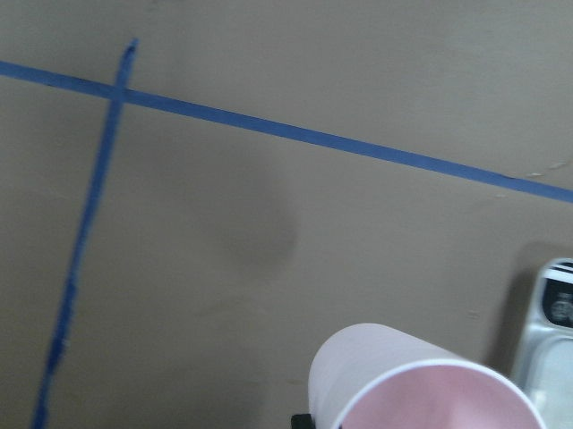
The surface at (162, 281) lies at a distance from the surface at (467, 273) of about 23 centimetres.
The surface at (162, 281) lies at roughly 30 centimetres from the camera.
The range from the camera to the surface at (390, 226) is 32 centimetres.
